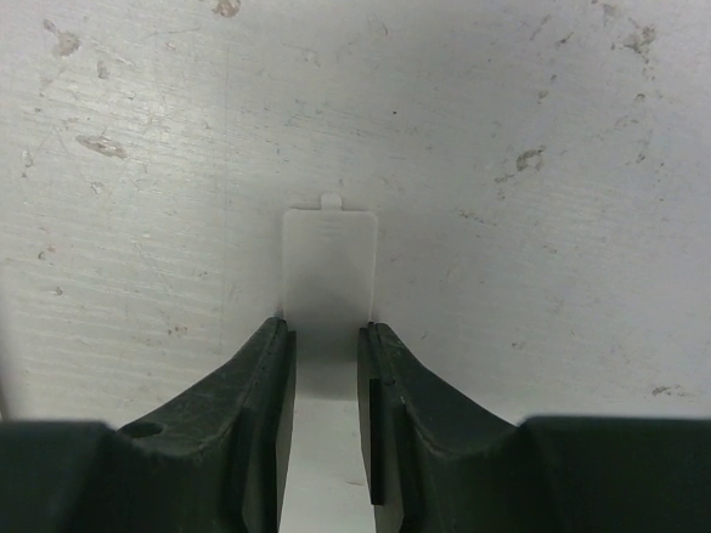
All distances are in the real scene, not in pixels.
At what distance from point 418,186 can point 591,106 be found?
0.043 metres

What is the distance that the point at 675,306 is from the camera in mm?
150

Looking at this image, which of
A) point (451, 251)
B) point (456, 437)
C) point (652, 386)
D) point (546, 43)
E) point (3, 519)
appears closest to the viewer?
point (3, 519)

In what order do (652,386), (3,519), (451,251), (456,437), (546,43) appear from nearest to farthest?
(3,519) → (456,437) → (546,43) → (451,251) → (652,386)

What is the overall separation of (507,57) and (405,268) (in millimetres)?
57

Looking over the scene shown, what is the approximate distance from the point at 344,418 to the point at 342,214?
0.228 feet

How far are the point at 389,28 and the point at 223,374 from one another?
0.081m

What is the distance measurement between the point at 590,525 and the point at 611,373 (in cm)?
14.6

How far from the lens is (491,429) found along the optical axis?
7.5 centimetres

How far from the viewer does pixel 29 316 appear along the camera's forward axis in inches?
5.74

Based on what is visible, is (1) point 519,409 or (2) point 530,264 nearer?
(2) point 530,264

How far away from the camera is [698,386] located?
165 mm

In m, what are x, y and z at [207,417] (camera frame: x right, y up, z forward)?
(-0.022, -0.023, 0.079)

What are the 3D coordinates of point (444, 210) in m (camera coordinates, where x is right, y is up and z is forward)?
(0.022, 0.014, 0.135)

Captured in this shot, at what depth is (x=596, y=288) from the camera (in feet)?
0.482

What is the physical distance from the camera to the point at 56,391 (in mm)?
159

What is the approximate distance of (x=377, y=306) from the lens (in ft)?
0.484

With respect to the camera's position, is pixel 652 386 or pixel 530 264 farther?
pixel 652 386

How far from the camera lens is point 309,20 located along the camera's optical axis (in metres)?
0.113

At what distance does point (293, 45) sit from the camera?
0.115 meters

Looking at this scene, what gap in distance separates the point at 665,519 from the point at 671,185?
0.124m

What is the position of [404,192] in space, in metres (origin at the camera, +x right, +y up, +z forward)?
(0.012, 0.018, 0.132)

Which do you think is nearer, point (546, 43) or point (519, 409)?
point (546, 43)
